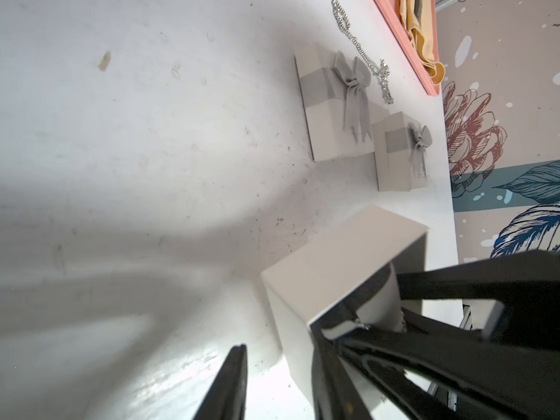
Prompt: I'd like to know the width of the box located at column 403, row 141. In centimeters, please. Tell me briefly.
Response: Close to 5.6cm.

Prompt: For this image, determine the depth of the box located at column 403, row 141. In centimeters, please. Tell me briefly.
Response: Approximately 25.8cm.

